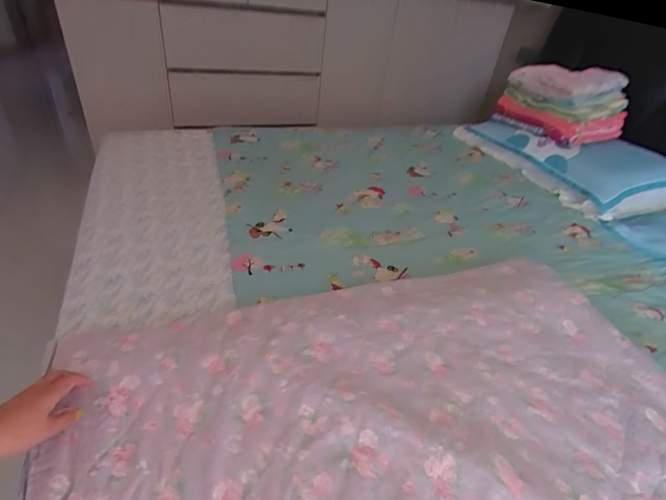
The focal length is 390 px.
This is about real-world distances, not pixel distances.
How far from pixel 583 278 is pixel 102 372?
1082 millimetres

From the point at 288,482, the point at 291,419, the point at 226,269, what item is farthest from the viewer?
the point at 226,269

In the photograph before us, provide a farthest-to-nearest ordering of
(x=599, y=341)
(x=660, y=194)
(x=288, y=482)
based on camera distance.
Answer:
1. (x=660, y=194)
2. (x=599, y=341)
3. (x=288, y=482)

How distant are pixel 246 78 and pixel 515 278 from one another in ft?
5.71

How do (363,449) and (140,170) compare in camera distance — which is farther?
(140,170)

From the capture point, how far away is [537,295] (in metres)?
0.81

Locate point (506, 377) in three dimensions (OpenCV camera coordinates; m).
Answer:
(0.283, 0.208, 0.644)

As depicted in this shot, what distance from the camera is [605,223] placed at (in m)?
1.24

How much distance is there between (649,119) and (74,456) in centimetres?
205.9

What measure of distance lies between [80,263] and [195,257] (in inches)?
9.01

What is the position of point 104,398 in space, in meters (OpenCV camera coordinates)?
(-0.316, 0.205, 0.545)

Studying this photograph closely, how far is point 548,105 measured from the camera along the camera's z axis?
1.53 m

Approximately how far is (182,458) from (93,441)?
114 millimetres

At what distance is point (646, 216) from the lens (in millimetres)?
1280

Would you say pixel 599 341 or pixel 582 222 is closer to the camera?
pixel 599 341

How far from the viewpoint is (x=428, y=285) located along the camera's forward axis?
2.744ft

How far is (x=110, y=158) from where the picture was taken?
124.0 centimetres

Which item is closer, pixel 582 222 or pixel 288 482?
pixel 288 482

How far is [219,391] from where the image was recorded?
1.908 feet

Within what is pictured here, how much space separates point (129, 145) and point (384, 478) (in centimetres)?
122.4

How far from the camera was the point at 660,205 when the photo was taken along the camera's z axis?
1.32 m

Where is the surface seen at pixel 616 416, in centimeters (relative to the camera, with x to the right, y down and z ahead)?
(44.3, 26.1, 61.6)

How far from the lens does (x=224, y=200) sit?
3.621 feet
